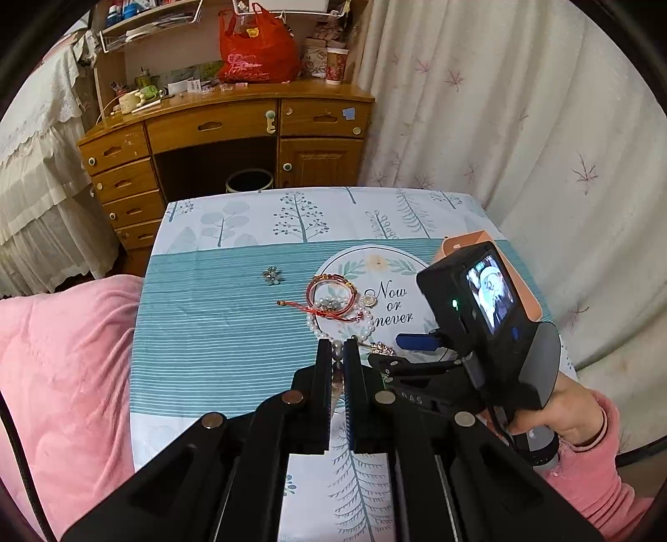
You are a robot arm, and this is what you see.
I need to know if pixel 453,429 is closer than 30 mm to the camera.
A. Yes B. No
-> B. No
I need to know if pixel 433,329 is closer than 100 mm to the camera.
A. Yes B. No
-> B. No
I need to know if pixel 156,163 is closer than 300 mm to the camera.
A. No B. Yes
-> A. No
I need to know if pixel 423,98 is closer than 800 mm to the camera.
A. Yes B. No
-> A. Yes
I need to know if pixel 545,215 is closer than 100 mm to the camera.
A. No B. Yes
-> A. No
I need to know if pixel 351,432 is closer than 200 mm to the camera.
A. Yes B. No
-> A. Yes
